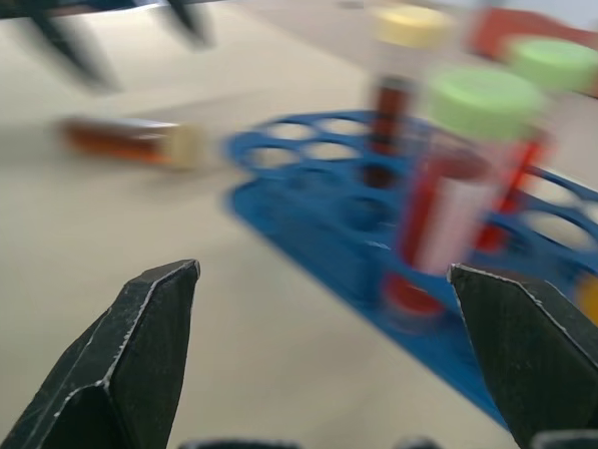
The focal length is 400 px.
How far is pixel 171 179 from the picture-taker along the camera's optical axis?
28.1cm

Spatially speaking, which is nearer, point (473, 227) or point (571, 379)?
point (571, 379)

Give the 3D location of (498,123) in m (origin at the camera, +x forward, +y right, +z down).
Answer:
(0.118, 0.060, -0.030)

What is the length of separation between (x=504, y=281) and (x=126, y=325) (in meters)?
0.072

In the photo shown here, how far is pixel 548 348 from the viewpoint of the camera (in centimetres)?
6.6

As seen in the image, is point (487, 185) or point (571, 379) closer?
point (571, 379)

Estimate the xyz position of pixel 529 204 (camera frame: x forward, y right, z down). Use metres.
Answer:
(0.209, 0.122, -0.010)

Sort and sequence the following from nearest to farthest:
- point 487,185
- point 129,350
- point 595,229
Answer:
point 129,350, point 487,185, point 595,229

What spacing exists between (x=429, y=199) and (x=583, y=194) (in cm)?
12.5

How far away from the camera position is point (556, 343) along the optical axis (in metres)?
0.065

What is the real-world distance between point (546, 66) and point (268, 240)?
15.7 centimetres

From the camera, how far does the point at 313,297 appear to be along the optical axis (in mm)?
210

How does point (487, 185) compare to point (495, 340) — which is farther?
point (487, 185)

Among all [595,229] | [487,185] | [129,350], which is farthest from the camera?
[595,229]

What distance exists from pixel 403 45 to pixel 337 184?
0.251 ft

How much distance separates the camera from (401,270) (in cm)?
16.5

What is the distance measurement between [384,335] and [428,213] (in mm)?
76

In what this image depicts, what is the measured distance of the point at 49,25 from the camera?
205 millimetres

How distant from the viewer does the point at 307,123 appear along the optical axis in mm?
269

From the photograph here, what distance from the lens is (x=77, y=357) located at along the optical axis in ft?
0.195

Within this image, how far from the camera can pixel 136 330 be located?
0.064m

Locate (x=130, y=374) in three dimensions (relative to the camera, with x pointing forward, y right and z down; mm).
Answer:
(61, -26, 24)
